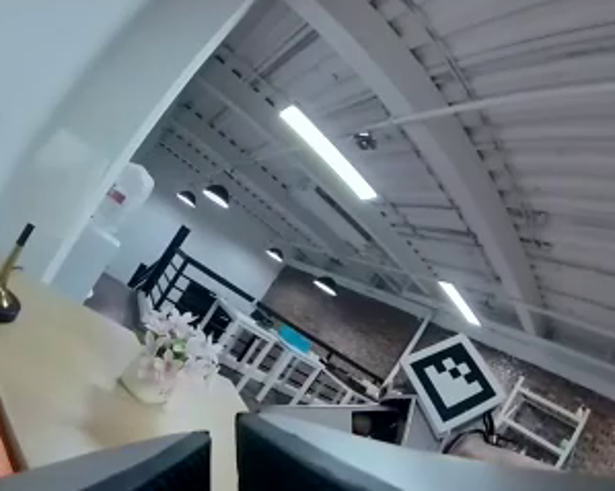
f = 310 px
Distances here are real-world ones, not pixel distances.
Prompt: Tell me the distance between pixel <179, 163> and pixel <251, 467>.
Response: About 4.750 metres

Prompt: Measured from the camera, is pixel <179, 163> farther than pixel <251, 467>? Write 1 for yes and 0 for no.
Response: 1

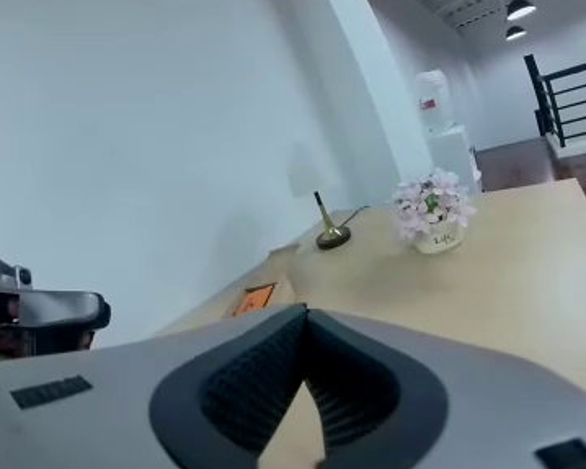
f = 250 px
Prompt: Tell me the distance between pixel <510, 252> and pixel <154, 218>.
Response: About 0.966 metres

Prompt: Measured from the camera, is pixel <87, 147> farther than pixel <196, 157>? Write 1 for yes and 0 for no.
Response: 0

